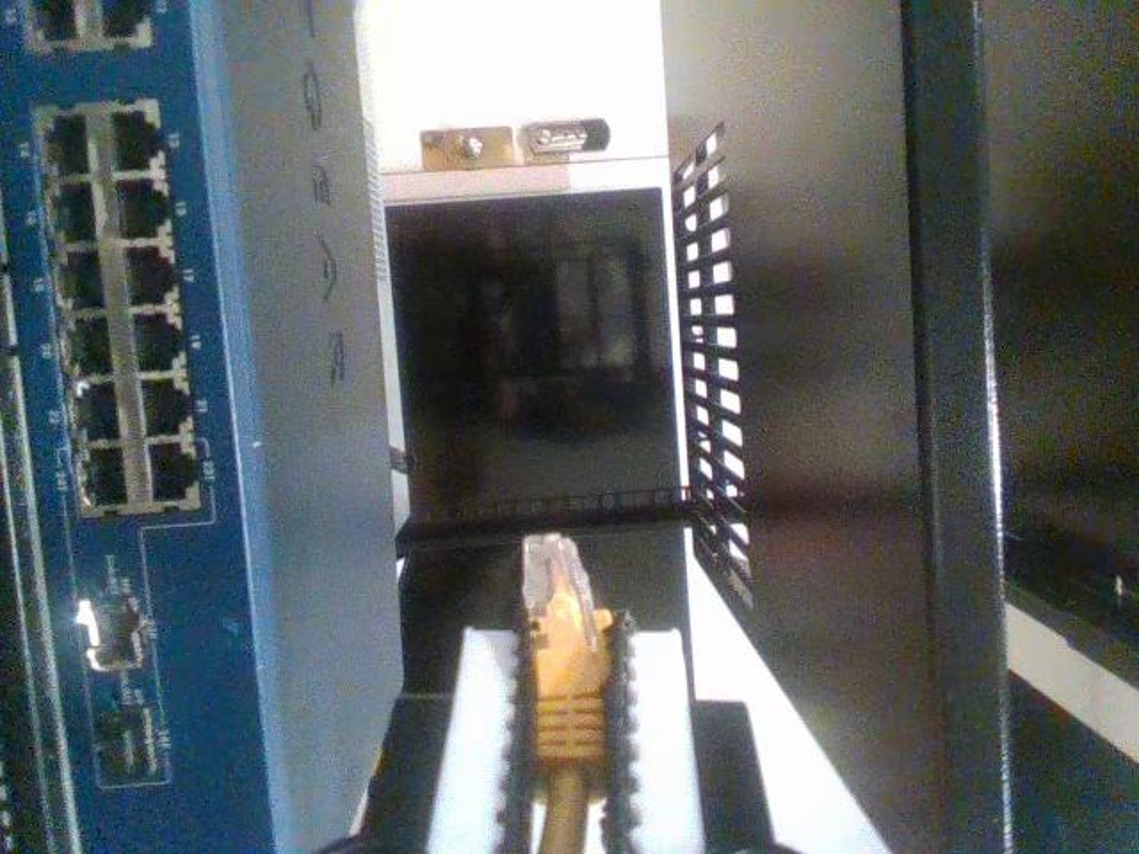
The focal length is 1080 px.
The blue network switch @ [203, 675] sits 0.25 m from the camera.
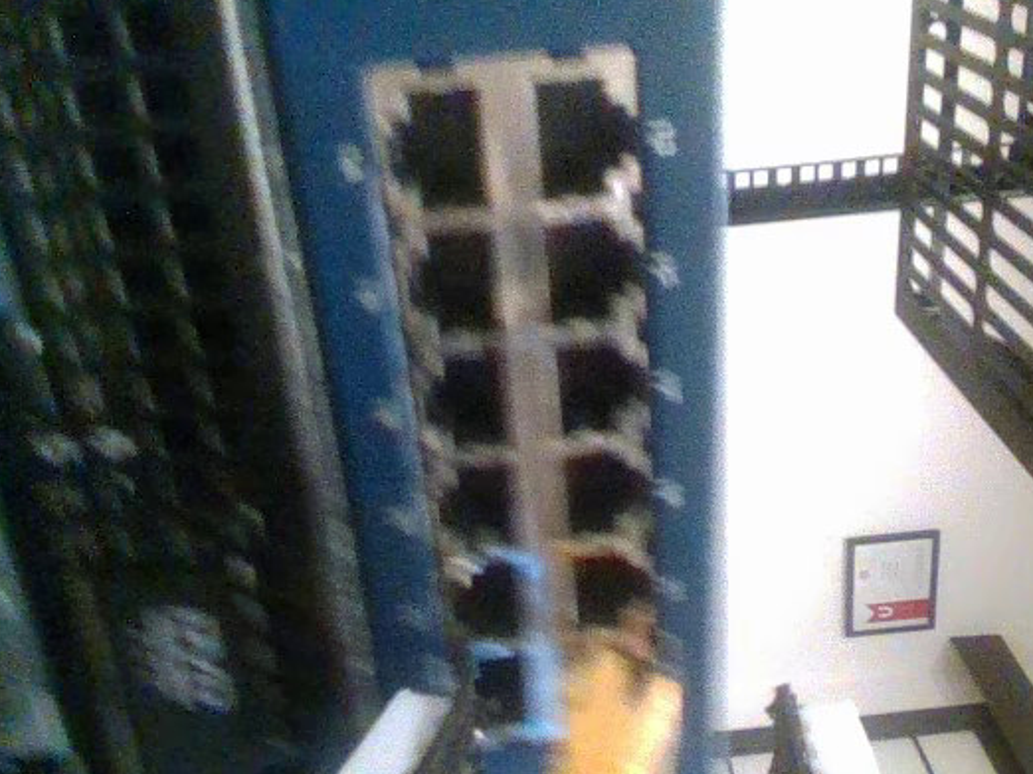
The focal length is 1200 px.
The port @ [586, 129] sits 0.12 m from the camera.
